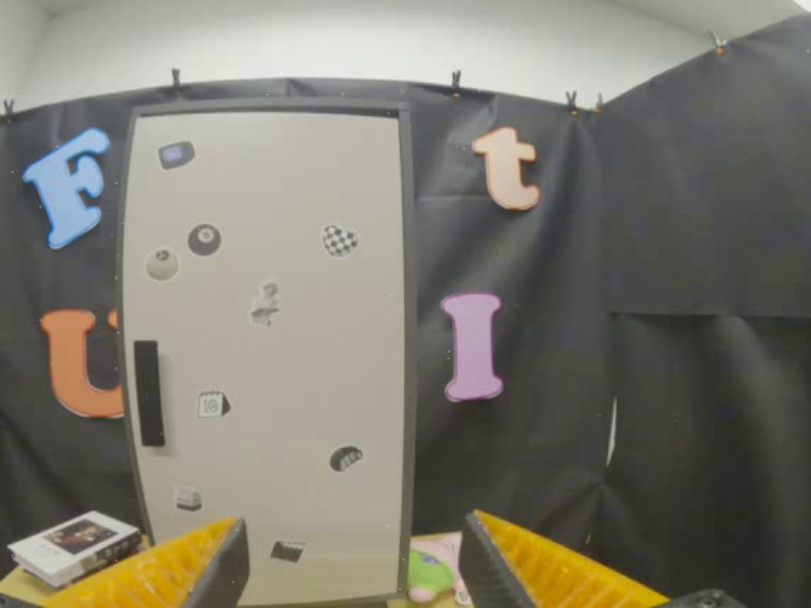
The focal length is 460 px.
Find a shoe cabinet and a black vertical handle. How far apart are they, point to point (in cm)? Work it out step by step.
Shoe cabinet: at (268, 355), depth ≈ 57.6 cm
Black vertical handle: at (148, 393), depth ≈ 55.5 cm
Difference in the image plane ≈ 16.9 cm
Depth difference = 57.6 - 55.5 = 2.1 cm
Distance = √(difference in the image plane² + depth difference²) = √(16.9² + 2.1²) = 17.0 cm
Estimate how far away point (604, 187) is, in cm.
110.6
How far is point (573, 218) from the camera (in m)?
1.143
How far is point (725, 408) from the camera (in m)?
0.734
